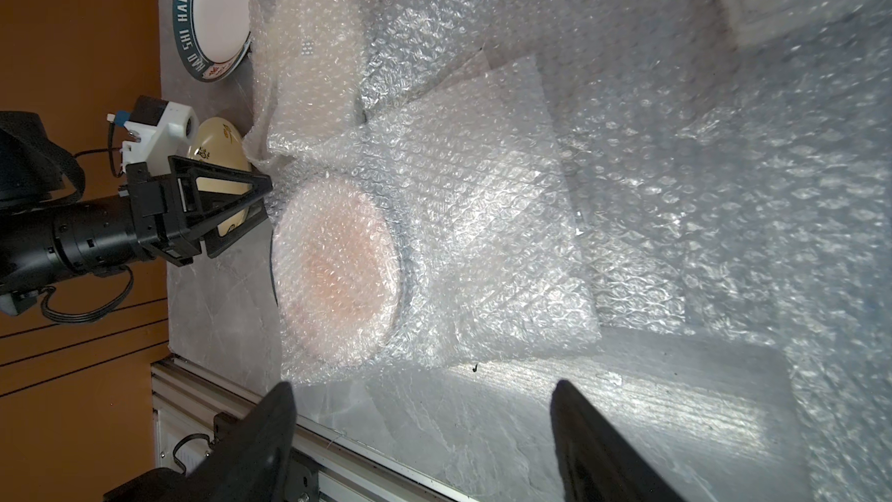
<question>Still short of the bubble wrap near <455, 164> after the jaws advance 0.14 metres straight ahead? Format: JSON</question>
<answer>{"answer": true}</answer>
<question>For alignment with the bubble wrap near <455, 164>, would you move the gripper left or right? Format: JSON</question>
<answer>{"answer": "right"}</answer>
